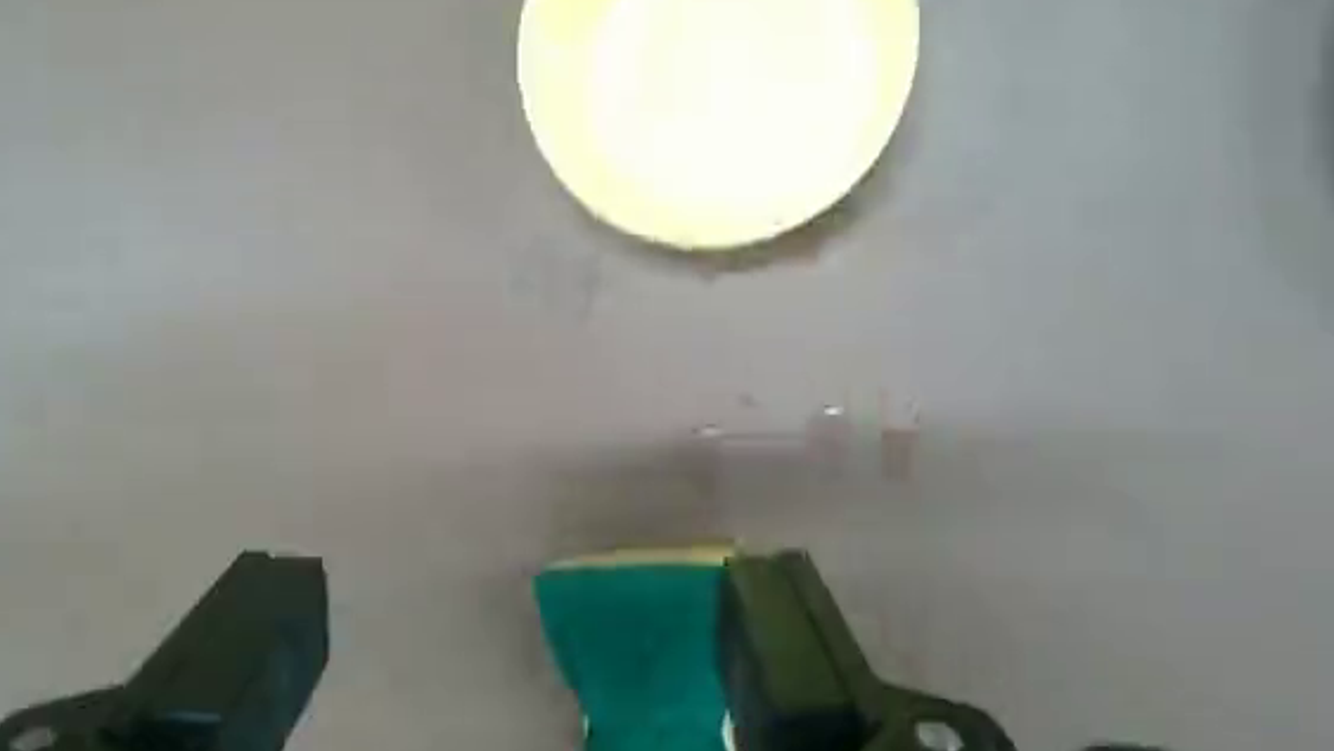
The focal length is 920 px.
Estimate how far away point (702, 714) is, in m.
0.296
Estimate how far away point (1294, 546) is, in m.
0.274
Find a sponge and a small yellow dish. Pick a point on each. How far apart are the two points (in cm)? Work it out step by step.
Sponge: pixel (633, 614), depth ≈ 29.9 cm
Small yellow dish: pixel (723, 13), depth ≈ 31.1 cm
Offset across the image ≈ 20.2 cm
Depth offset = 31.1 - 29.9 = 1.2 cm
Total distance = √(offset across the image² + depth offset²) = √(20.2² + 1.2²) = 20.2 cm
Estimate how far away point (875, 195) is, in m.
0.305
